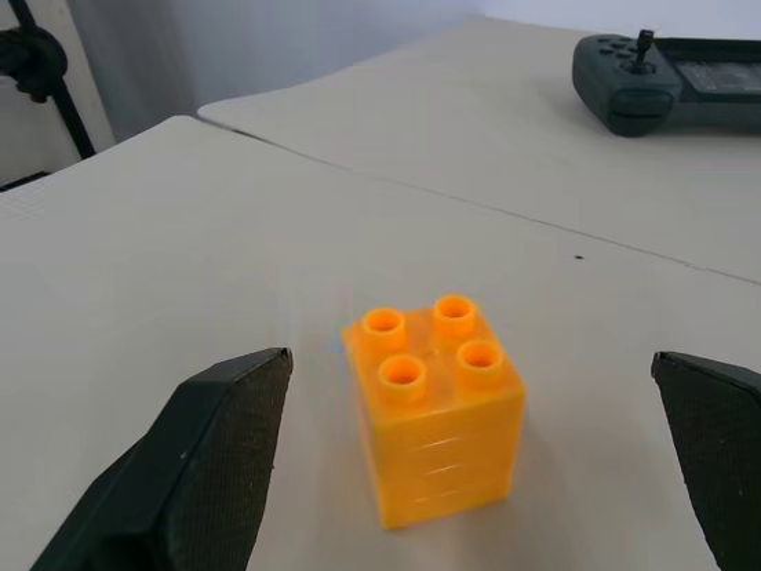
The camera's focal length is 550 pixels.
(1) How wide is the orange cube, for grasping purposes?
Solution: around 1.2 inches
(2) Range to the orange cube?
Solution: around 4.3 inches
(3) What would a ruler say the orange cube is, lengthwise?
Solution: around 2.0 inches
